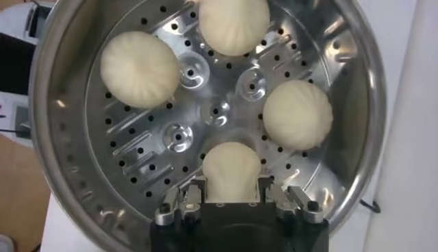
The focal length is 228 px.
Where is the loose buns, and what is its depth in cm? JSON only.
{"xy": [139, 69], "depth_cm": 20.6}
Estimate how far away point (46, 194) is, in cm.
111.8
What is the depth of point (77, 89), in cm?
22.5
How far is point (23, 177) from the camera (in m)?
1.105
